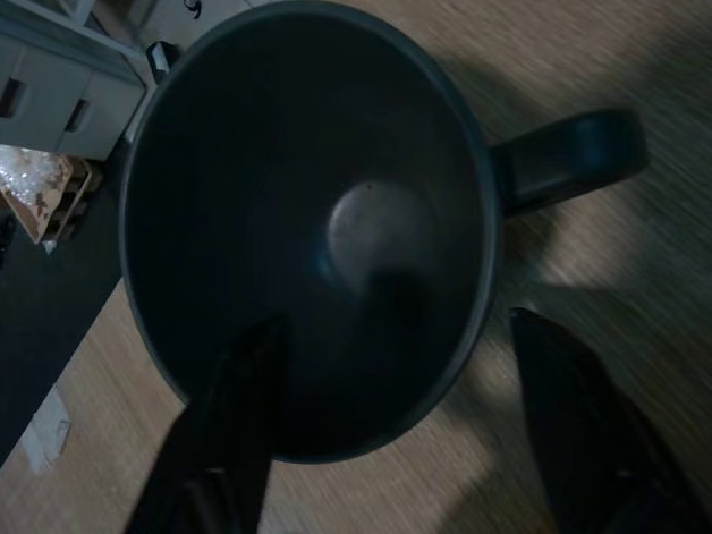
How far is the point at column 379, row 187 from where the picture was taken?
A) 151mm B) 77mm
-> A
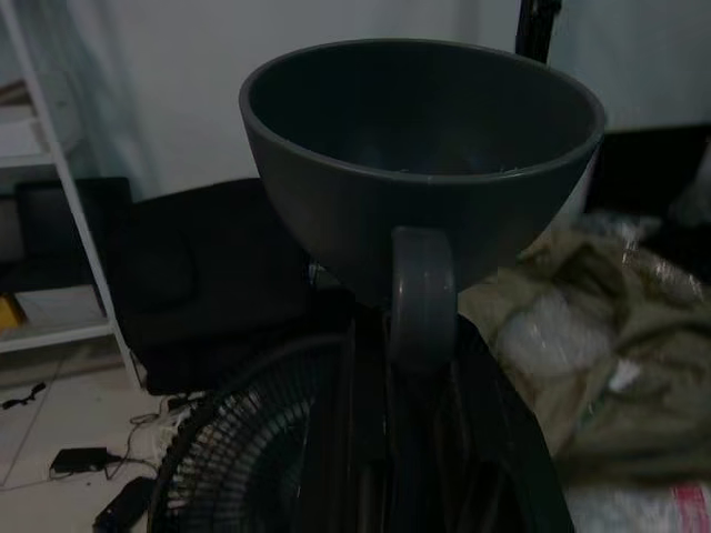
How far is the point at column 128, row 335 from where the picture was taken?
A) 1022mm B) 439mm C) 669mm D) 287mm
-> A
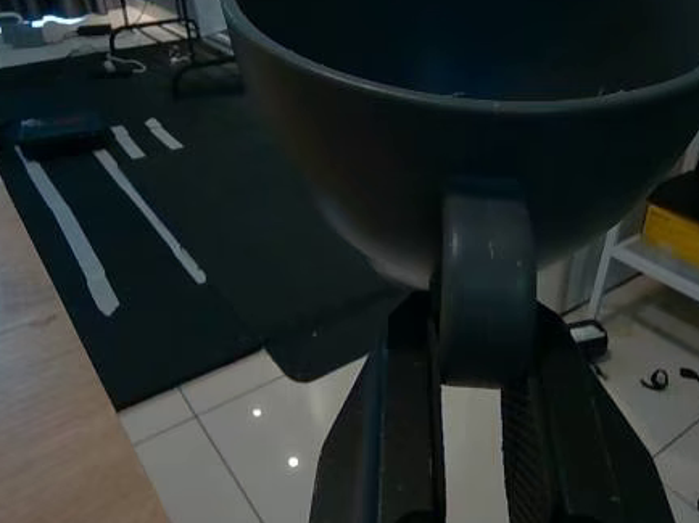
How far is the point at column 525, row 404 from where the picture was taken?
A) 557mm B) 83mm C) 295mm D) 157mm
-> B
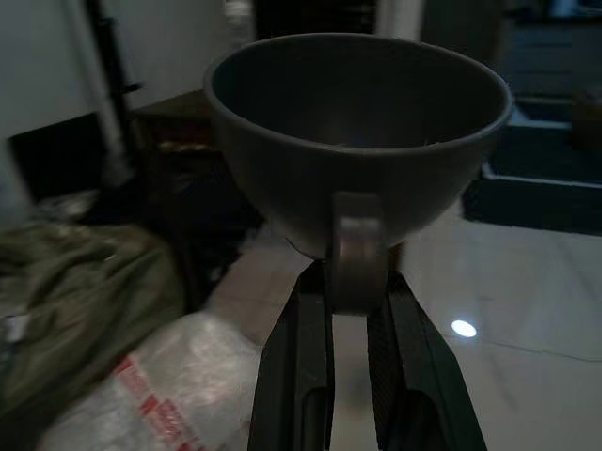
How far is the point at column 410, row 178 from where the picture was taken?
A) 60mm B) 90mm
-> B
